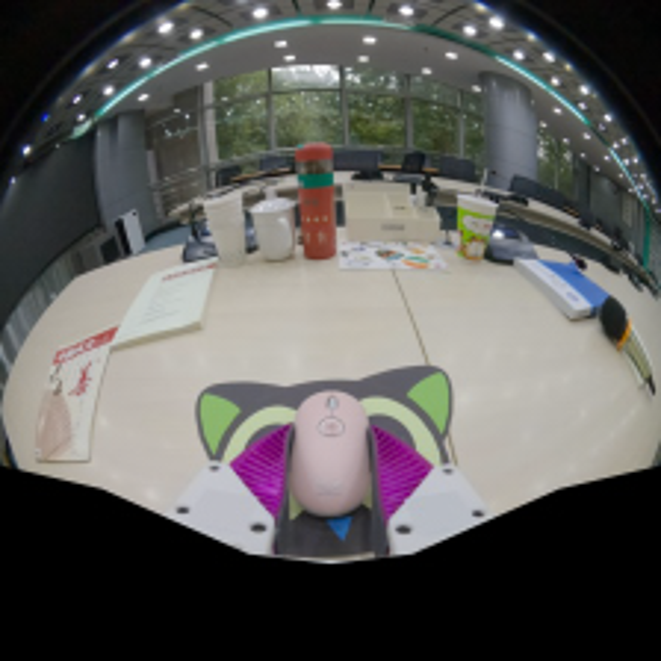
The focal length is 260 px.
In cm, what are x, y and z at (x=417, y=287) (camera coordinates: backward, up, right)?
(-39.1, 6.7, 13.7)

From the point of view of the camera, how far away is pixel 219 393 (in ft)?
0.79

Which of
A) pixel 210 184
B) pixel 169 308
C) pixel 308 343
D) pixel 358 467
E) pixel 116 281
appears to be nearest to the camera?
pixel 358 467

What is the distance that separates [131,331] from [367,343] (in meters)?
0.36

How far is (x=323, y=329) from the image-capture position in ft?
1.05

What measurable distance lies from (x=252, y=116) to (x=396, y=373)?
525.5 centimetres

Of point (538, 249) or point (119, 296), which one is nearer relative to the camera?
point (119, 296)

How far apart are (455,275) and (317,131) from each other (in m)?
4.86

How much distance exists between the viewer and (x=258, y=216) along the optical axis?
42.0 cm

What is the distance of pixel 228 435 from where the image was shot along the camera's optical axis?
20.5cm

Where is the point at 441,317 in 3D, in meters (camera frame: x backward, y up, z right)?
(-0.329, 0.017, 0.150)

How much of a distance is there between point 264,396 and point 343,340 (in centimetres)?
11.3

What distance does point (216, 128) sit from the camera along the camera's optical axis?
336.1 cm

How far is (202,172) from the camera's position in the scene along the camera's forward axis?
374.6cm

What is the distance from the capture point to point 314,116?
3494 millimetres

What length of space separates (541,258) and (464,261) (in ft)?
1.06

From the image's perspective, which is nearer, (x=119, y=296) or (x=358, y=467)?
(x=358, y=467)

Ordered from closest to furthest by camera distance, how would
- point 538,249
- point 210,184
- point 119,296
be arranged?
1. point 119,296
2. point 538,249
3. point 210,184

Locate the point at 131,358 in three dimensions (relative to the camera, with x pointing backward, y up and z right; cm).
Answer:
(-28.5, -4.1, -28.6)

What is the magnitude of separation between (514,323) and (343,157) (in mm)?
2541

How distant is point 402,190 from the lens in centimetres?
56.1

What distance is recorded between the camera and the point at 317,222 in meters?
0.43
